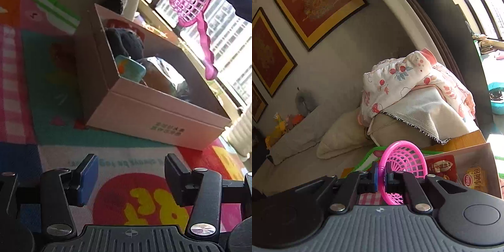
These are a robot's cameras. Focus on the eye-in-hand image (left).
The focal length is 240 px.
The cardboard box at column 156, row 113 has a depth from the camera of 26.7 centimetres.
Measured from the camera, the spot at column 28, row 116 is 21.8 centimetres away.
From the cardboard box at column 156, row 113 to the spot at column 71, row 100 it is 9.6 centimetres.
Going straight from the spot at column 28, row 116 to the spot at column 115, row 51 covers 13.1 centimetres.
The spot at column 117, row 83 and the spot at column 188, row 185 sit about 14.0 centimetres from each other.
